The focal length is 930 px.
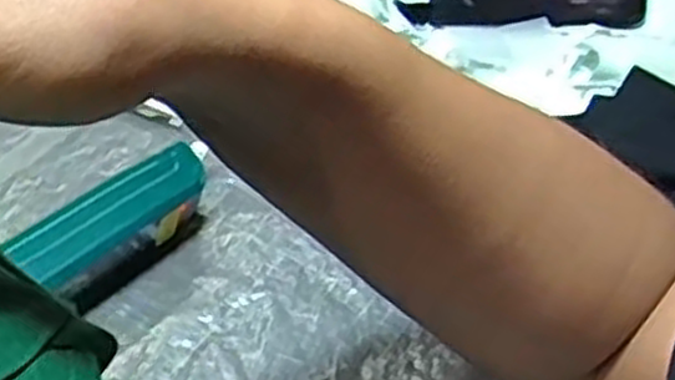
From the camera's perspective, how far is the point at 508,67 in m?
0.562

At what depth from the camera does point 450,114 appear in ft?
0.899

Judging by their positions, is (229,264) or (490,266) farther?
(229,264)

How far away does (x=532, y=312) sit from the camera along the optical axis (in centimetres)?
31.6

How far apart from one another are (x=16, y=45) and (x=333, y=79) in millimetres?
82

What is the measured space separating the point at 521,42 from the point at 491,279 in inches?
12.25

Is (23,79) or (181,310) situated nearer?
(23,79)

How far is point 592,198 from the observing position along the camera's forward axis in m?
0.319

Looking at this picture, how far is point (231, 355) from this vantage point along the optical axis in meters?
0.410

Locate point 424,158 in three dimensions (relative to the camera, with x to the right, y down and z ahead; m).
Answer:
(0.025, -0.009, 0.267)

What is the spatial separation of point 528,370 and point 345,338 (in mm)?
100

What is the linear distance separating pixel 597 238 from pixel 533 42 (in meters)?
0.287

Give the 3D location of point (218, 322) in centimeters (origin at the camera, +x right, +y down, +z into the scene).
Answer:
(-5.4, 6.0, 42.3)

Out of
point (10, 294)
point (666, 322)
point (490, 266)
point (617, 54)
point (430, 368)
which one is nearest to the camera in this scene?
point (10, 294)

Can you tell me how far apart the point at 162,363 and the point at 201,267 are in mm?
58

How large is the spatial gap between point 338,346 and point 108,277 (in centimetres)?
11.5

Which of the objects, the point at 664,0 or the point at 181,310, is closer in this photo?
the point at 181,310

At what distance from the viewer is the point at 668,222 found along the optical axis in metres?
0.348

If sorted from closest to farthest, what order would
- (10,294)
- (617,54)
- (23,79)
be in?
(23,79) < (10,294) < (617,54)

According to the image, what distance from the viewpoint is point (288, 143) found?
0.826 feet

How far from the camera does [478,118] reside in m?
0.286

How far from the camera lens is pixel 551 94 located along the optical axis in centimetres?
56.3

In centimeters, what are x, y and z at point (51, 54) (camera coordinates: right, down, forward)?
(-5.7, -2.7, 18.3)
